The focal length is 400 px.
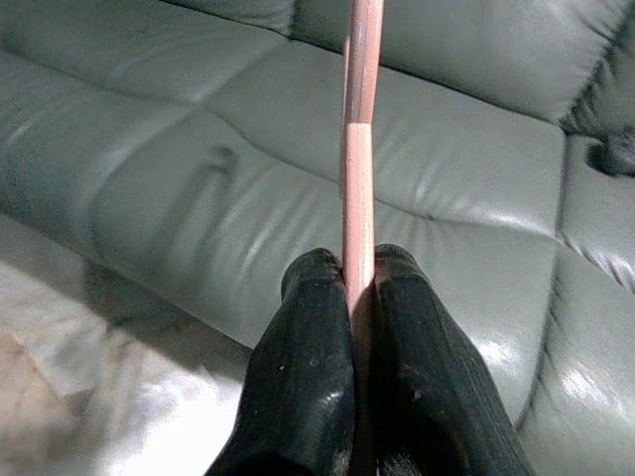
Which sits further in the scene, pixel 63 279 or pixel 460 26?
pixel 63 279

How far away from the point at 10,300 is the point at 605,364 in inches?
41.46

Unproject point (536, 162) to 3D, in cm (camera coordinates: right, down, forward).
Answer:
(34.1, -11.0, 61.7)

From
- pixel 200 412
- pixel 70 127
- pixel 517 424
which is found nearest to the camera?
pixel 517 424

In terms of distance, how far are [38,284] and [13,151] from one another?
45.5 centimetres

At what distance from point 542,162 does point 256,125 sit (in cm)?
44.7

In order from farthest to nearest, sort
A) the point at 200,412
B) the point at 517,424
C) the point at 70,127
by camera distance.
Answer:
the point at 200,412, the point at 70,127, the point at 517,424

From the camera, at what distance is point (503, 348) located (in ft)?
1.424

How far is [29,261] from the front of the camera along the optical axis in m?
0.888

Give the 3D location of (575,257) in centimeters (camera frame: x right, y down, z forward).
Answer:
(34.0, 3.3, 52.1)

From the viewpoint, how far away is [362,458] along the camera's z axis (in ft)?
0.222

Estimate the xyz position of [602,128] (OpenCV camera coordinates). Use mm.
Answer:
(475, -174, 658)

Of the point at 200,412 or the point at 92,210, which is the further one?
the point at 200,412

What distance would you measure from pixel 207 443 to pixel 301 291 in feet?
2.517

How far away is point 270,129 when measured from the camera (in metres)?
0.588

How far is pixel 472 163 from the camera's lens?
1.936 feet

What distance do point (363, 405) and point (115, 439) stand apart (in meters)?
0.814

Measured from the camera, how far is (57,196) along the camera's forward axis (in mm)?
506

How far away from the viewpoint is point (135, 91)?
0.612 m

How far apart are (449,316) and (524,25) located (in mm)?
738

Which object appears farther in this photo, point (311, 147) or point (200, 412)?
point (200, 412)

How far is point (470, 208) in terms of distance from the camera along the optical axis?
1.778ft

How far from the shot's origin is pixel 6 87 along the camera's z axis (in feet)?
1.889
